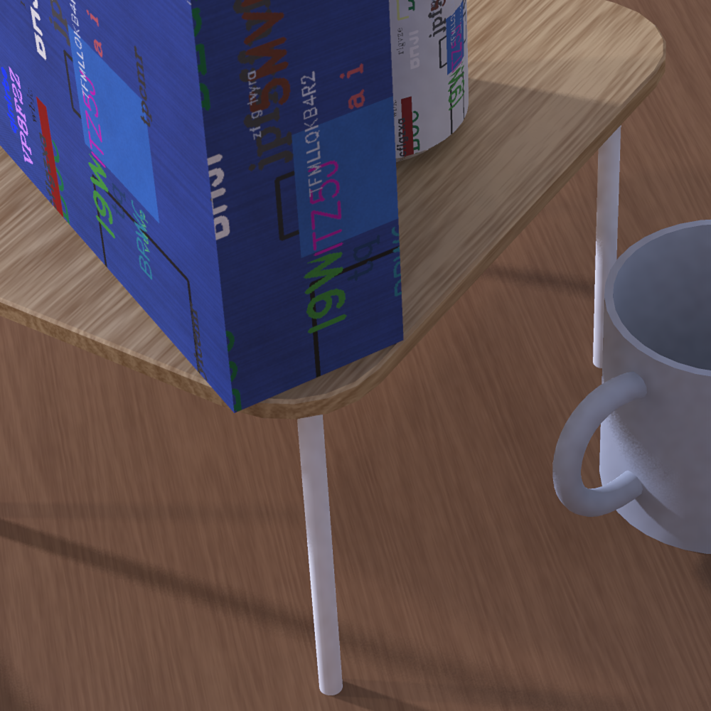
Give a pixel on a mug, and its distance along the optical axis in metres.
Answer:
(650, 394), 0.827 metres

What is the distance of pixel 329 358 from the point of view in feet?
2.346

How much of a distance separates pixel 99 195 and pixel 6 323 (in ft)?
0.818

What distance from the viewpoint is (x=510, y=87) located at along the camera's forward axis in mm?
829

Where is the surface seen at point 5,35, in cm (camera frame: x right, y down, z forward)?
(-11.2, -10.2, 76.3)

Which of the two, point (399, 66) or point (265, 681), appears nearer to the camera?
point (399, 66)

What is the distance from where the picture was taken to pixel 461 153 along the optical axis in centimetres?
80.1

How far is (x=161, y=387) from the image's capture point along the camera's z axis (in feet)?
3.100

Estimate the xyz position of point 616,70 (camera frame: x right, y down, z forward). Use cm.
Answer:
(9.1, -9.9, 83.4)

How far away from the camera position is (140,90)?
2.205ft

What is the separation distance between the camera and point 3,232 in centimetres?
77.9

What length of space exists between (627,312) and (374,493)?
0.116 meters

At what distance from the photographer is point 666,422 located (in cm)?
83.0

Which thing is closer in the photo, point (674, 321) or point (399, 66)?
point (399, 66)

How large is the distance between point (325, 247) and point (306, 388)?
4.9cm

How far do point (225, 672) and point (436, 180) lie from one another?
18.6 centimetres

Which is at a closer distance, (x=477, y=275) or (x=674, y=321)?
(x=477, y=275)

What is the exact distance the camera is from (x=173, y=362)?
0.726m
